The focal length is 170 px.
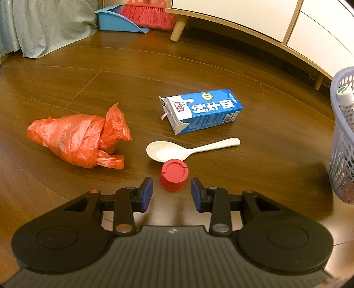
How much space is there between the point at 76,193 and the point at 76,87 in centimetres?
24.2

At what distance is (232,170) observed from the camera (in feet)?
0.748

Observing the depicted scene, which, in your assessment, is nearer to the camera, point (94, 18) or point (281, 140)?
point (281, 140)

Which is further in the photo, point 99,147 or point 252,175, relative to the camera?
point 252,175

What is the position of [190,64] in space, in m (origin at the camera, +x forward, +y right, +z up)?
(0.403, 0.047, 0.203)

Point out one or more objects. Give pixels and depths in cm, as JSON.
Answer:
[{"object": "blue dustpan", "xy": [117, 21], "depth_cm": 49.8}, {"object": "red brush", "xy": [148, 14], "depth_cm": 52.9}, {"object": "wooden floor", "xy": [110, 73], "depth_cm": 34.2}]

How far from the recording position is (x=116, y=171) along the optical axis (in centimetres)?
20.6

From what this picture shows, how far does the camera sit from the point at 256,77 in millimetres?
424

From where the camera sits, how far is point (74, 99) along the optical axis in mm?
279

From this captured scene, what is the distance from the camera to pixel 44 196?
165 mm

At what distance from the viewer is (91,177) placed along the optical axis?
19.5cm

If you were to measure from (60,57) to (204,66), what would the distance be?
462 mm

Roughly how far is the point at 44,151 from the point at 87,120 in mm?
116

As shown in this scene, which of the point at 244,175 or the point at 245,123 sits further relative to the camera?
the point at 245,123

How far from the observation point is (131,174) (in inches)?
8.14

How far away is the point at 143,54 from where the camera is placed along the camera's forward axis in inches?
16.38

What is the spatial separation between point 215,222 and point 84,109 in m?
0.289

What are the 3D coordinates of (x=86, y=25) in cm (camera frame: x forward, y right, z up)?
(46.6, -34.9, 46.4)
